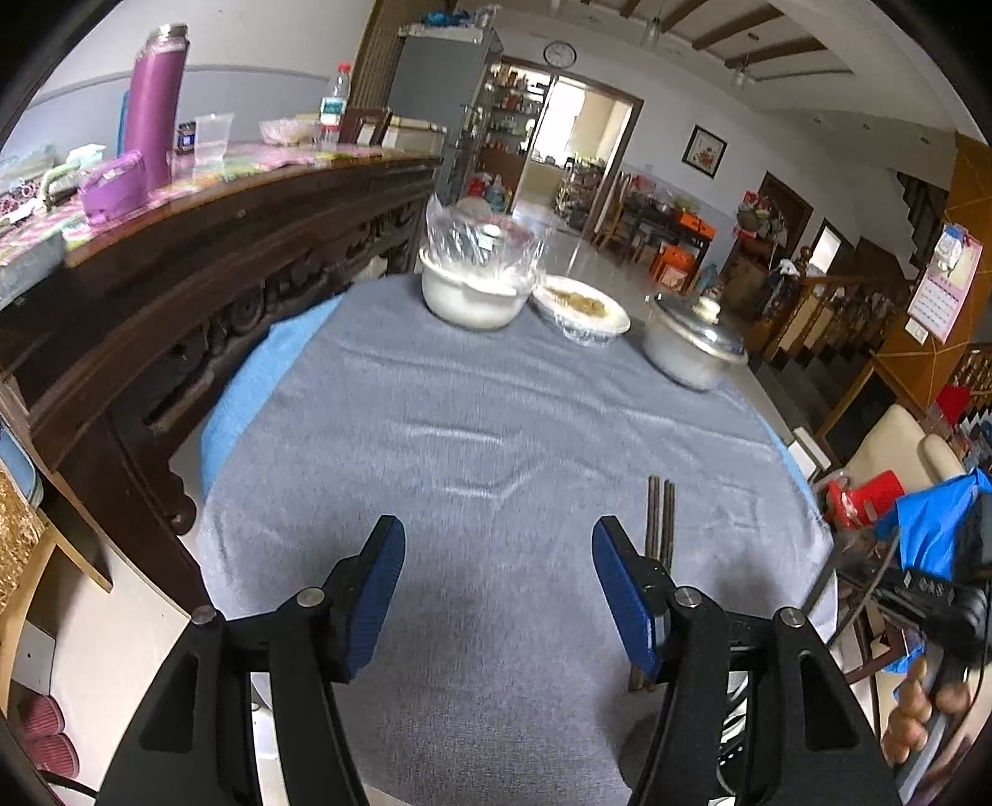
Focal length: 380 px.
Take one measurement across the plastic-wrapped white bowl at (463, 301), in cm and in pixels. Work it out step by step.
True size ≈ 14.4 cm
Edge pixels: (421, 281), (513, 318)
Size in pixels = √((513 - 421)² + (318 - 281)²) = 99 px
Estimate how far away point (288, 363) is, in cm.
37.8
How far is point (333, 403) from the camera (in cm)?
36.0
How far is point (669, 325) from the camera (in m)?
0.56
